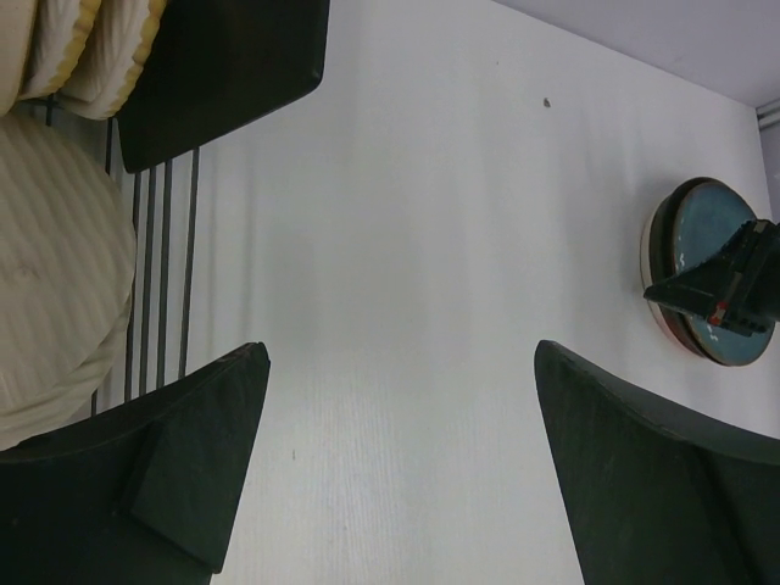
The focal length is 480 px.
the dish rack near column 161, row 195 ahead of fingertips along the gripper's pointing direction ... 16.7 centimeters
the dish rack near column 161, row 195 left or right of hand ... Left
